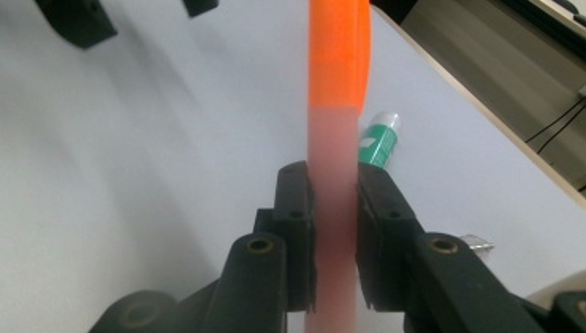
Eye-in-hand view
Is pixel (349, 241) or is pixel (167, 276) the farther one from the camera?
pixel (167, 276)
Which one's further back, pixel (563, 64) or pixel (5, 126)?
pixel (563, 64)
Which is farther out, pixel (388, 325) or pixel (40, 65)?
pixel (40, 65)
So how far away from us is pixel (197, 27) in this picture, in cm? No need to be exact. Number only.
29
